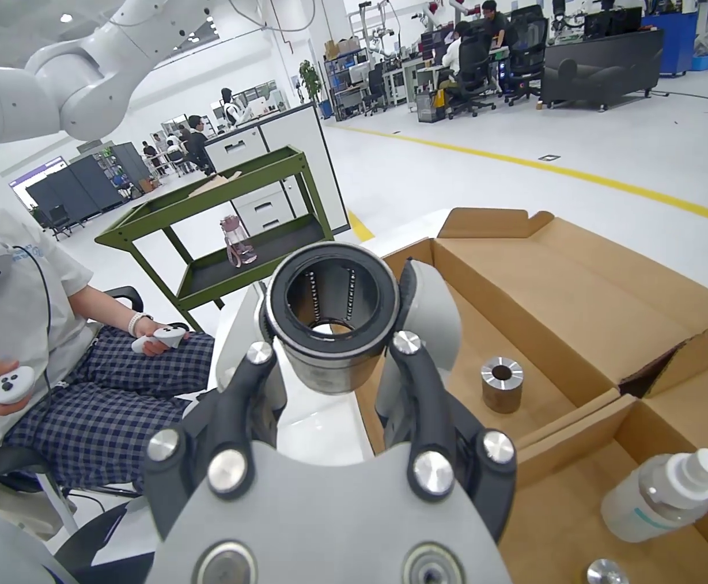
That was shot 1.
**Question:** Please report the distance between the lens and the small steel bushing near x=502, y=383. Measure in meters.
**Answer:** 0.273 m.

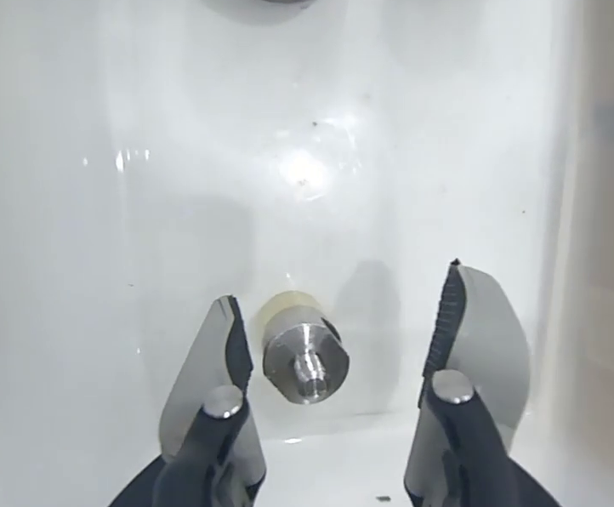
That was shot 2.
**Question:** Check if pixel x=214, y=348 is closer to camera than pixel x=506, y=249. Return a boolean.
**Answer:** True

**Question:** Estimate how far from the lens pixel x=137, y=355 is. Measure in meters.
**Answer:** 0.156 m, roughly.

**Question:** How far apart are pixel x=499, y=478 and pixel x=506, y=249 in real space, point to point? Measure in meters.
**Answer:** It comes to 0.124 m.

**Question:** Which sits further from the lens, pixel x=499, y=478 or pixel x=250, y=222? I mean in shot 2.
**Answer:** Pixel x=250, y=222, I'd say.

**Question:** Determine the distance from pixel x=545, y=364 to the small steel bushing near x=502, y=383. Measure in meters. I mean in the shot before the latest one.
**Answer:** It's about 0.074 m.

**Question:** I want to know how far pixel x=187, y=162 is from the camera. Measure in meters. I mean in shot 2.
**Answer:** It's roughly 0.152 m from the lens.

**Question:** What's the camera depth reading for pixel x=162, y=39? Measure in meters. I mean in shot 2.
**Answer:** That's 0.147 m.

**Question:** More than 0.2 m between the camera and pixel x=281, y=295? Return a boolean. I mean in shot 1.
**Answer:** False

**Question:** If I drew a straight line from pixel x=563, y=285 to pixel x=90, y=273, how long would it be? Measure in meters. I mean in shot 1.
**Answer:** Close to 1.023 m.

